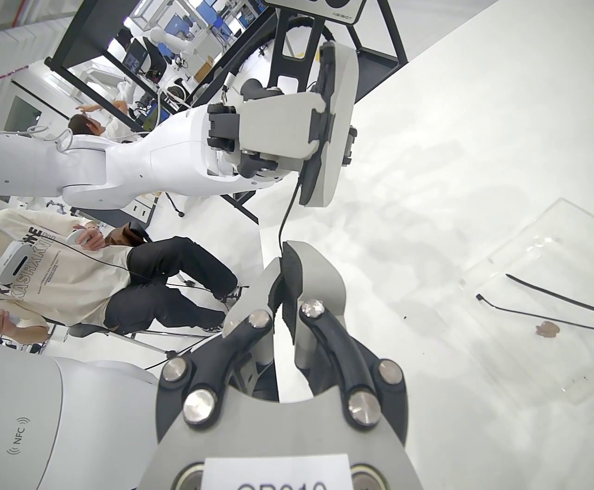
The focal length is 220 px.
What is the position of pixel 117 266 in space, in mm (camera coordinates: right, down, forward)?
(-725, 56, 906)

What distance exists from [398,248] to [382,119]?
0.230 metres

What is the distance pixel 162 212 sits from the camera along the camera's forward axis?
106.58 inches

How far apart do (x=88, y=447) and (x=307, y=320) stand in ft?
1.256

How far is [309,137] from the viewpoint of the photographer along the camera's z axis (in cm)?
8.7

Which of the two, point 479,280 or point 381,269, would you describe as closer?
point 479,280

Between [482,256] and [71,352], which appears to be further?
[71,352]

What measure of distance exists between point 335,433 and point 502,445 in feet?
0.562

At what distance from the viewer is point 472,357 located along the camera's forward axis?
0.163 m

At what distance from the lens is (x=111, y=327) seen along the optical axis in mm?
881

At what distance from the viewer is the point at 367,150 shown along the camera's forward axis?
325 mm

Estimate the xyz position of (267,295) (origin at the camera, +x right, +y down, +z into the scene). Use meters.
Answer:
(-0.011, 0.020, 0.100)

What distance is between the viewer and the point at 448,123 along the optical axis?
0.857 ft

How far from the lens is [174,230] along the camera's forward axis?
2.238 meters

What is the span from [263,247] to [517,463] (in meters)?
0.344

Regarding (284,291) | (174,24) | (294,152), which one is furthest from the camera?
(174,24)

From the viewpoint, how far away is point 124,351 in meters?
1.610

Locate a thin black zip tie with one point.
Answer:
(286,213)
